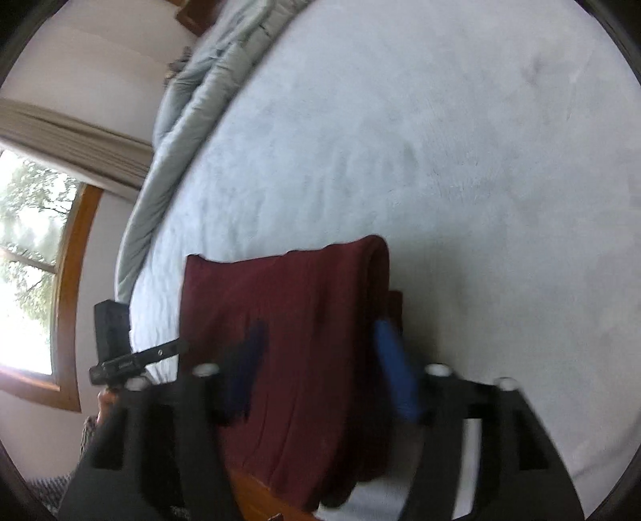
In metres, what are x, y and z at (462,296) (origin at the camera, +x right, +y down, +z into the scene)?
(0.089, 0.021, 0.138)

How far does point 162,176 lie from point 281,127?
514 mm

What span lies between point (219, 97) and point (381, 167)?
68.6 cm

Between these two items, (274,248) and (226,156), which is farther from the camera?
(226,156)

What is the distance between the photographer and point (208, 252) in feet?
1.321

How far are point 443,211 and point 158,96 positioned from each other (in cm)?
188.5

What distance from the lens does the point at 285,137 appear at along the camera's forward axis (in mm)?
344

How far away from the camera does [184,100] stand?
70.7cm

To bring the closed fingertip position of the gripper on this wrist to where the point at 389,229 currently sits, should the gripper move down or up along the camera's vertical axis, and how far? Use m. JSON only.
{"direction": "up", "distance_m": 0.064}

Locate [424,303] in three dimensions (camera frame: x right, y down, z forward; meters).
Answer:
(0.067, 0.027, 0.154)

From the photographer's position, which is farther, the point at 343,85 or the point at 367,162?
the point at 343,85

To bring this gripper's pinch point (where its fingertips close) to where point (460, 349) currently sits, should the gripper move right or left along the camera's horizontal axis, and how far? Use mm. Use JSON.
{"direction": "right", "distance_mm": 85}

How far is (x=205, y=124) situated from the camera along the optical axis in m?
0.613

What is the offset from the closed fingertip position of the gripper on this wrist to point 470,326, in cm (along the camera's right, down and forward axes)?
(9.0, 0.2, 0.1)

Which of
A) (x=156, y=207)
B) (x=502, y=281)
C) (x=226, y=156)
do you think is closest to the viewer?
(x=502, y=281)

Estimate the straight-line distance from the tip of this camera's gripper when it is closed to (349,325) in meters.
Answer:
0.013

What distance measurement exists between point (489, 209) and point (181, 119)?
2.954 ft

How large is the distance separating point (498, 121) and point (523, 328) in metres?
0.165

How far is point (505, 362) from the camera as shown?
0.109 metres

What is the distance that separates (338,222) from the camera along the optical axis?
0.229 meters

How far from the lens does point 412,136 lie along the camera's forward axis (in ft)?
0.640

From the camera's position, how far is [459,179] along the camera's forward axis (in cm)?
15.7

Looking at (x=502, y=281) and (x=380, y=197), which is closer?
(x=502, y=281)

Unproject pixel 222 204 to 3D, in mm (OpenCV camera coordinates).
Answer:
(-185, -109, 416)

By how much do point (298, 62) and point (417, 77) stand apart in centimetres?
36.3

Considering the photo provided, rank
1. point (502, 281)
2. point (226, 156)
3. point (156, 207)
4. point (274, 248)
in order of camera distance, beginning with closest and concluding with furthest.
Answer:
1. point (502, 281)
2. point (274, 248)
3. point (226, 156)
4. point (156, 207)

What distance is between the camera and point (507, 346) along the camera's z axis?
11.1cm
